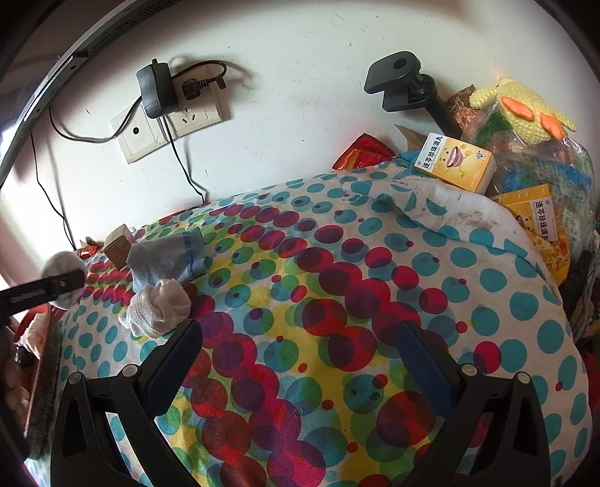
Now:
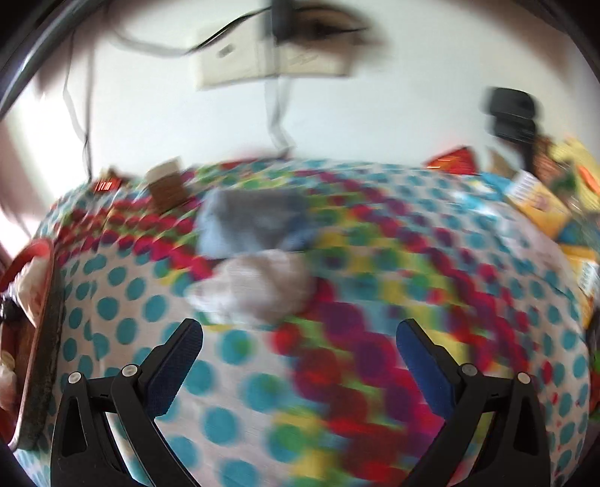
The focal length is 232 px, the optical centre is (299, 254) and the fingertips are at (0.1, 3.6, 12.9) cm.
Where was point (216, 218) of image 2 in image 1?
[133, 265]
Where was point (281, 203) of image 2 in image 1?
[179, 244]
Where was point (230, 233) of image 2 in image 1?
[141, 274]
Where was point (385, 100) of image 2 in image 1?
[267, 125]
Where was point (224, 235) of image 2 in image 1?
[138, 276]
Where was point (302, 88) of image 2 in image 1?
[196, 143]
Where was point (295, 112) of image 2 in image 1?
[198, 165]
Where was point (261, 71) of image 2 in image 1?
[163, 141]
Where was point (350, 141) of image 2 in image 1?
[253, 172]
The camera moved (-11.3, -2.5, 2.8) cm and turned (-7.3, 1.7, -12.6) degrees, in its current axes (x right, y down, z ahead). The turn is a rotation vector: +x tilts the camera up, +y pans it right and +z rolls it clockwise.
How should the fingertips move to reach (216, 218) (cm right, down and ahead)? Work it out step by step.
In image 1: (133, 265)
Lens distortion: too large to triangulate
Estimated depth ≈ 16.0 cm
Right of the camera ≈ -6.0 cm
Down from the camera ≈ -2.6 cm
Offset = (right, down, depth) - fingertips = (-6.0, -2.6, 16.0) - (0.1, 3.6, 12.9) = (-6.1, -6.2, 3.1) cm
Would the fingertips close on that exact spot? no
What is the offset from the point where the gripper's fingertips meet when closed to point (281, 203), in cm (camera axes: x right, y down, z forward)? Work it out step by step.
In image 1: (179, 244)
Lens distortion: too large to triangulate
Estimated depth ≈ 18.7 cm
Right of the camera = (x - centre x) · depth / focal length = (281 - 299) · 18.7 / 232 = -1.5 cm
Down from the camera = (y - centre y) · depth / focal length = (203 - 254) · 18.7 / 232 = -4.1 cm
Offset = (right, down, depth) - fingertips = (-1.5, -4.1, 18.7) - (0.1, 3.6, 12.9) = (-1.6, -7.7, 5.8) cm
Would the fingertips close on that exact spot? no
